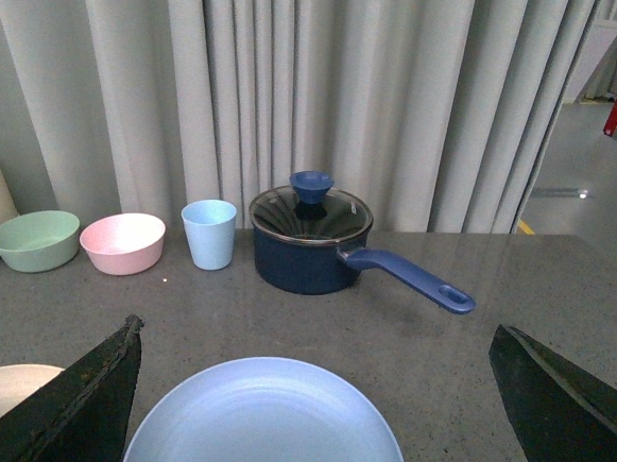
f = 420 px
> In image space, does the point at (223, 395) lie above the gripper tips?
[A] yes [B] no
[B] no
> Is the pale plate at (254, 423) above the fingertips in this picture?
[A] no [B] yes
[A] no
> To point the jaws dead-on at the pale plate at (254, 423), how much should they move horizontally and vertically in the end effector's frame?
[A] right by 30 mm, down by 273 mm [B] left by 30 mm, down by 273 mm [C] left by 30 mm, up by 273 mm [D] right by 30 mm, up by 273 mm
[B] left by 30 mm, down by 273 mm
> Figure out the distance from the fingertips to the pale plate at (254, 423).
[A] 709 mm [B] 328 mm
[B] 328 mm
